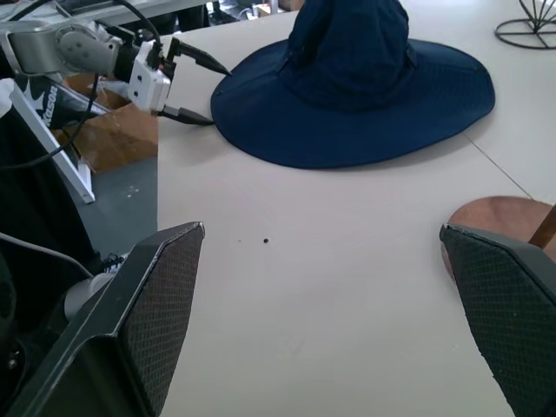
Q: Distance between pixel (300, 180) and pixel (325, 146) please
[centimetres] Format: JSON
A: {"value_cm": 6.4}
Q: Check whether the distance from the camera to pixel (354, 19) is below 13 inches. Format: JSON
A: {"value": false}
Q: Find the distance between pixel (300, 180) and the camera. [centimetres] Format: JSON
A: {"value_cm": 39.9}
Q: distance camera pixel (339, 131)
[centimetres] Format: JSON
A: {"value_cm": 44.6}
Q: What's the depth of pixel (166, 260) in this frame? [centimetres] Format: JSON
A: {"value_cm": 7.3}
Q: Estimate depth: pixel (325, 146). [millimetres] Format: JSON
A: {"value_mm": 431}
